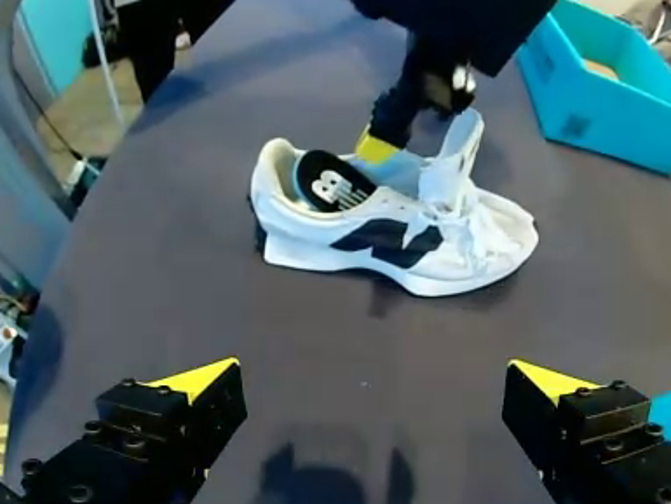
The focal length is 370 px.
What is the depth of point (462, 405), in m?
0.308
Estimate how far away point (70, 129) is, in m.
1.472
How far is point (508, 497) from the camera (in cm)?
25.9
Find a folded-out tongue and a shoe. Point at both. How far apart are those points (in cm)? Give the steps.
Folded-out tongue: at (445, 180), depth ~ 27.5 cm
Shoe: at (448, 239), depth ~ 33.3 cm
Difference in the image plane ~ 4.8 cm
Depth difference = 33.3 - 27.5 = 5.8 cm
Total distance = sqrt(difference in the image plane**2 + depth difference**2) = sqrt(4.8**2 + 5.8**2) = 7.5 cm
